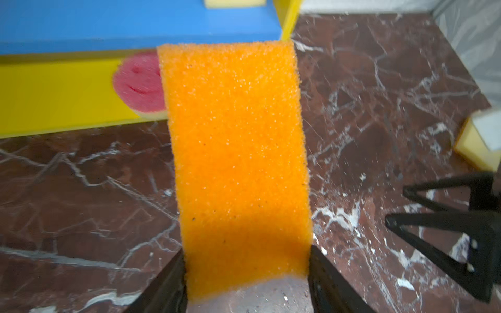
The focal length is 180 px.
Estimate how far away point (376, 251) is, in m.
0.277
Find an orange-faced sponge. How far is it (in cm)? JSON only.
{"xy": [232, 90], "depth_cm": 8.6}
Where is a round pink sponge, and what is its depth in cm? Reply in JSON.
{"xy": [136, 76], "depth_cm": 26.4}
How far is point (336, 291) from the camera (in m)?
0.064
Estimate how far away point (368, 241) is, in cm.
28.1
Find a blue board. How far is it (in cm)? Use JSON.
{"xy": [42, 26], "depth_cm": 16.2}
